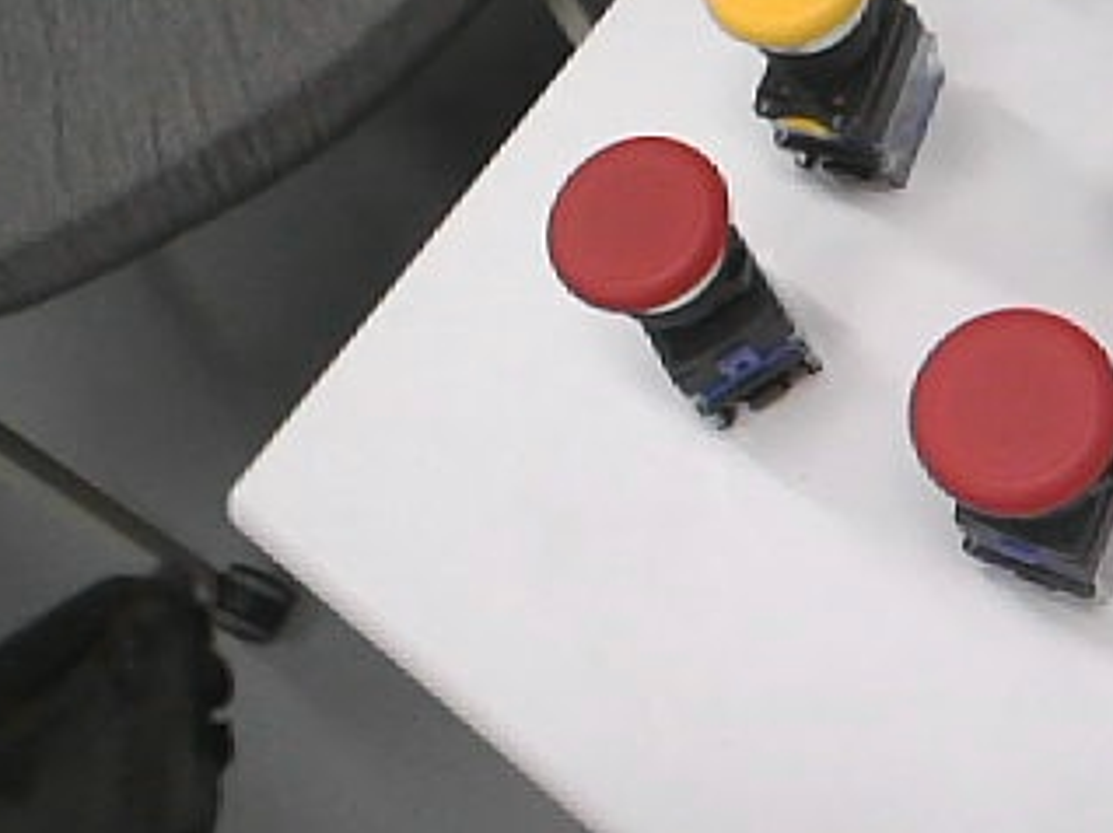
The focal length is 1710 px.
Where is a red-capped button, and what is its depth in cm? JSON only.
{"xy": [1020, 411], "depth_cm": 30.3}
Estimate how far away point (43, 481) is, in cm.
106.9
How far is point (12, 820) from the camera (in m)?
0.081
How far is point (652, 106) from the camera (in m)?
0.440
